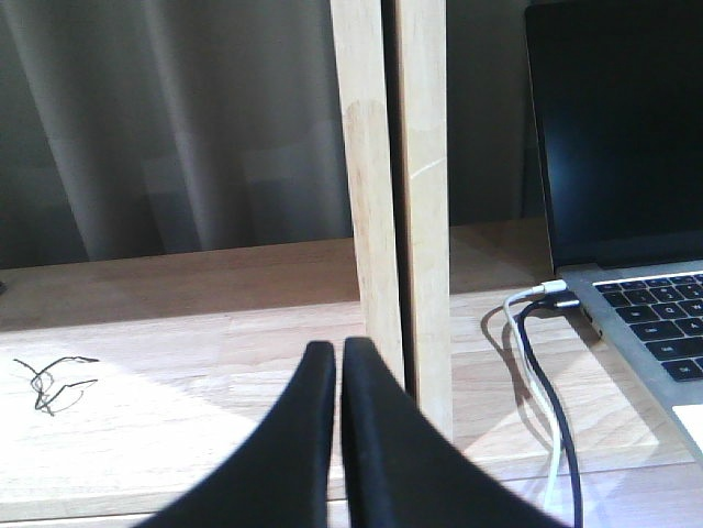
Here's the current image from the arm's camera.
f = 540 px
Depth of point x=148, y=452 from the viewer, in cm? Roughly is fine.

approximately 33 cm

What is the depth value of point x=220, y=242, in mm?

approximately 650 mm

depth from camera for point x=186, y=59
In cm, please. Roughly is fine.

approximately 57 cm

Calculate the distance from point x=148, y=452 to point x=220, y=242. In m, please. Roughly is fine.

approximately 0.34 m

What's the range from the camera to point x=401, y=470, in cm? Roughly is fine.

approximately 7 cm

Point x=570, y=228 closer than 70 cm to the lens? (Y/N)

Y

